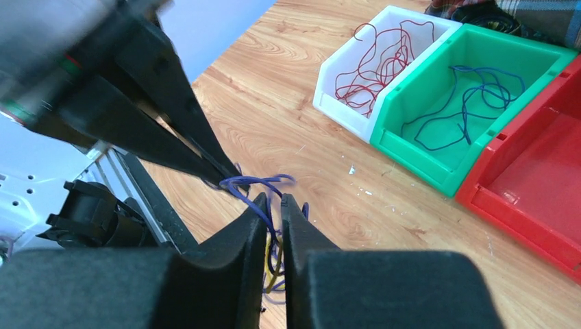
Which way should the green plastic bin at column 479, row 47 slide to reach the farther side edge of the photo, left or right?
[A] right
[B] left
B
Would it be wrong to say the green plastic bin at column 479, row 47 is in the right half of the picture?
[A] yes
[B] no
B
